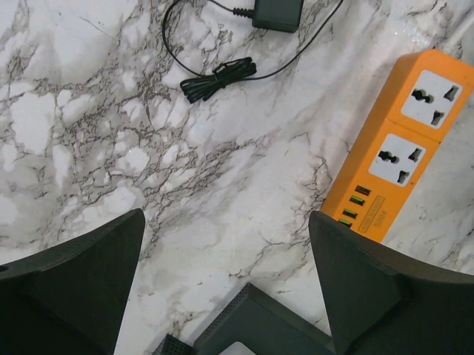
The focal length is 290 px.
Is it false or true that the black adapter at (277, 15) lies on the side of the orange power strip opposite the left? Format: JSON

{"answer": "false"}

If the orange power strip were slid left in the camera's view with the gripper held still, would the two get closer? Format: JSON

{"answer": "yes"}

